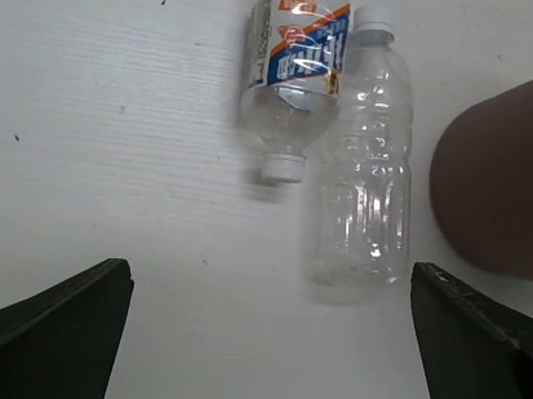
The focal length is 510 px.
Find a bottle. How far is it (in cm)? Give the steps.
Position in the image: (300, 18)
Endpoints: (248, 35), (344, 47)
Apparent size = sqrt((344 - 248)**2 + (47 - 35)**2) = 97 px
Actual size ~ 6.8 cm
Distance = focal length * actual size / apparent size = 510 * 6.8 / 97 = 35.8 cm
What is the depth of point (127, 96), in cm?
36.1
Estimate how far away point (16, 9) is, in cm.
33.9
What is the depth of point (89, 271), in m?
0.133
